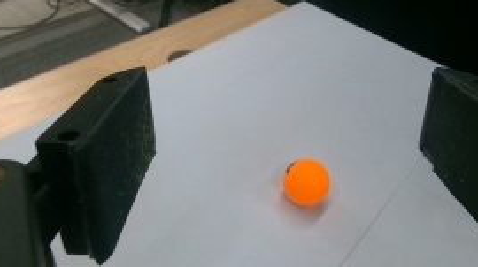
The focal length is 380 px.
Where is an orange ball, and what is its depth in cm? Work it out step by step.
Position in the image: (307, 174)
Endpoints: (306, 160), (306, 205)
Size in pixels = 205 - 160 = 45 px
Physical size ~ 3.8 cm
Depth = focal length * physical size / size in pixels = 380 * 3.8 / 45 = 32.1 cm
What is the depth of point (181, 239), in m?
0.30
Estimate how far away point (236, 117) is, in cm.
41.6
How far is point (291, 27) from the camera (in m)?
0.59
